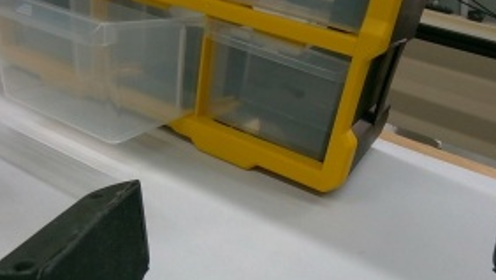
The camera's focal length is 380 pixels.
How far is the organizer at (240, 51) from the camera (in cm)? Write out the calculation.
True span ~ 29.4 cm
Opposite edges: (2, 75), (391, 75)
Span in the image = 391 - 2 = 389 px
Depth = focal length * true span / span in the image = 380 * 29.4 / 389 = 28.7 cm
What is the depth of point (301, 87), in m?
0.280
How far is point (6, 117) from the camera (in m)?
0.315
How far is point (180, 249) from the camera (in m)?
0.216
